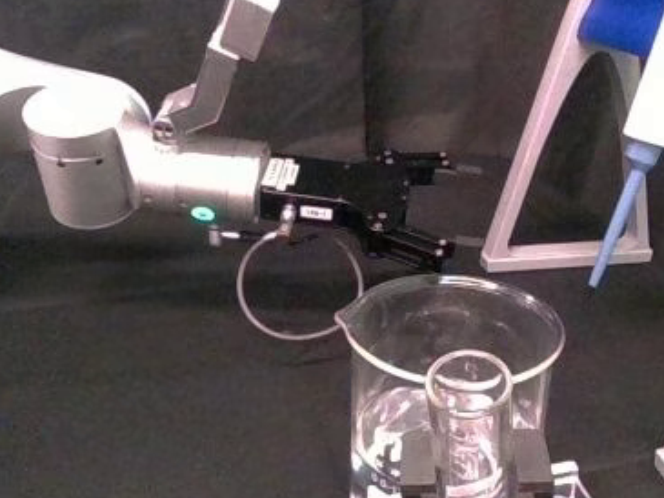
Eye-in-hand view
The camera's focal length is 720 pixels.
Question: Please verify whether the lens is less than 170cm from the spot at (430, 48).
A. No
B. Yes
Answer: B

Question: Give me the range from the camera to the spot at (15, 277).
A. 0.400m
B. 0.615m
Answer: B

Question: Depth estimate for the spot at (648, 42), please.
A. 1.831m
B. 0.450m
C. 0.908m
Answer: B

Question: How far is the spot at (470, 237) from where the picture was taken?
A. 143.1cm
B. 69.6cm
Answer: B

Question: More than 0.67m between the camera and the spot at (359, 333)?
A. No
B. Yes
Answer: A

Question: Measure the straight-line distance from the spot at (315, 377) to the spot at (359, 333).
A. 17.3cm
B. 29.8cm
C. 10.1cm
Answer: A

